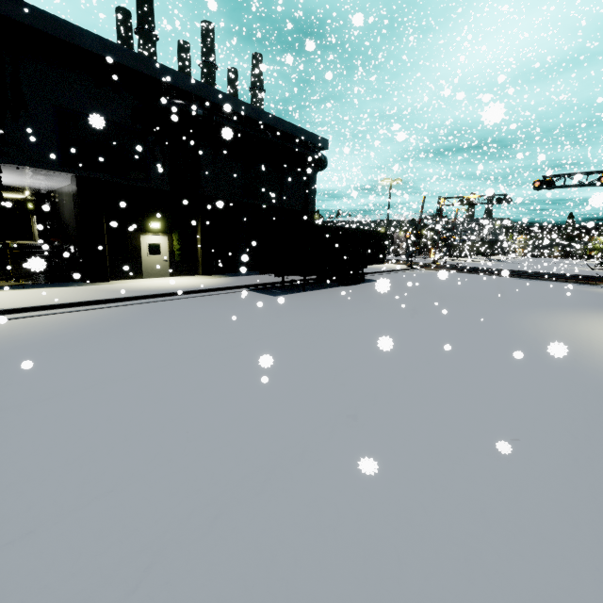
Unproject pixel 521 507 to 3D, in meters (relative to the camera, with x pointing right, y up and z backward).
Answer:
(2.34, -2.19, -3.21)

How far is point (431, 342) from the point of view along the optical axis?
8586mm

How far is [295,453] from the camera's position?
388 cm

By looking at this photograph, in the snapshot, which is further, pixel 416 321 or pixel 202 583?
pixel 416 321

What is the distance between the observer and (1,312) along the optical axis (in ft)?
30.3

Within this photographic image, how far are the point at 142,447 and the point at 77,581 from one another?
1.57 metres

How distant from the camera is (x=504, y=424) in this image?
15.4 ft

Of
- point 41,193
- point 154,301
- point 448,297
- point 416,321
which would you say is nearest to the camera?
point 416,321

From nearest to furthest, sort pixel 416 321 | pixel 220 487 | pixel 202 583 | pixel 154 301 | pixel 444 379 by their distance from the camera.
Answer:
pixel 202 583
pixel 220 487
pixel 444 379
pixel 416 321
pixel 154 301

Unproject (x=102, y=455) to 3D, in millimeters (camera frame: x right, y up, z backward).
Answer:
(-2450, -1894, -3707)

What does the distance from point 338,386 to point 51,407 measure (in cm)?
470

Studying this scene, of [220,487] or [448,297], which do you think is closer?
[220,487]

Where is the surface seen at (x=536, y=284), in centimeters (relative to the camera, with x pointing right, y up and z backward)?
(1907, 141, -2445)

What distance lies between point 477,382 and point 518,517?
3.42m

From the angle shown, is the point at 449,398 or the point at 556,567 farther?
the point at 449,398

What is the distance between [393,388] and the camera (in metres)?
5.74

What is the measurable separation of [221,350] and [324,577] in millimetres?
5375

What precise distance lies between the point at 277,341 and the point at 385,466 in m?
4.83

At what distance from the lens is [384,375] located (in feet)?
20.7

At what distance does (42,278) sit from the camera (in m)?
15.9

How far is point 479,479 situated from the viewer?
356cm

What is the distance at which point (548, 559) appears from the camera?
268cm

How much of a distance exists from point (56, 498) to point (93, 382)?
2.78m
